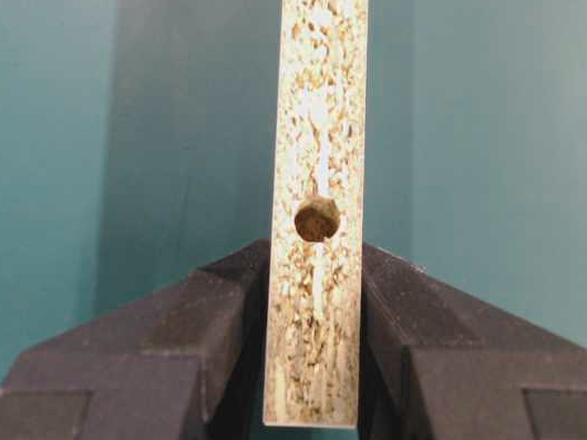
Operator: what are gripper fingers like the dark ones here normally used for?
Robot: they're used to grab and hold things so a robot or person can move them.
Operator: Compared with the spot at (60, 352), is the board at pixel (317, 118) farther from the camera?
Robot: yep
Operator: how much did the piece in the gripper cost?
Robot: can't tell from the photo
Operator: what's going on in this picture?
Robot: two dark gripper fingers are on either side of a narrow, speckled tan strip that looks like chipboard with a round hole in it, over a blue-green surface.
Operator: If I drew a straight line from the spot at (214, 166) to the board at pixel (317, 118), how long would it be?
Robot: approximately 56 mm
